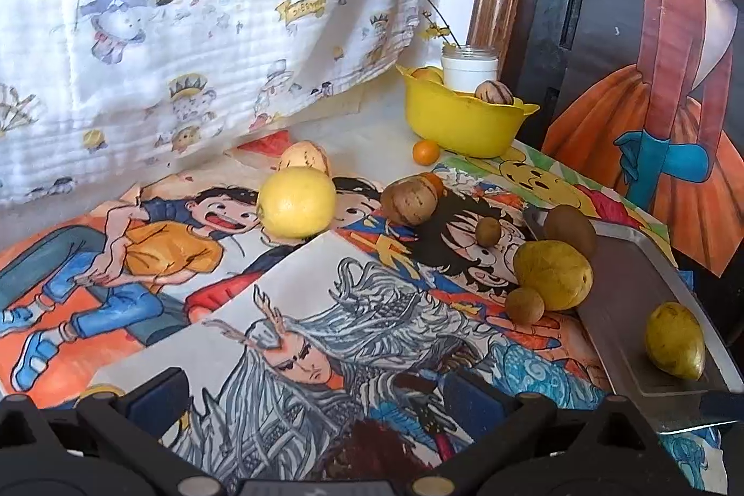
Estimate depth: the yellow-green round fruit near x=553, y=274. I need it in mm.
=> 251 mm.
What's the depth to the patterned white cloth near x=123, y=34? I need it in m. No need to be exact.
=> 0.20 m.
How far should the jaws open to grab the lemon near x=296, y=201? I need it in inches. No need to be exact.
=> roughly 2 in
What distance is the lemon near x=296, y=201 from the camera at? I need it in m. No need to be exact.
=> I'd say 0.28 m.
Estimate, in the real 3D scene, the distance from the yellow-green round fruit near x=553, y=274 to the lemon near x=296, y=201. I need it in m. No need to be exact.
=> About 0.19 m apart.
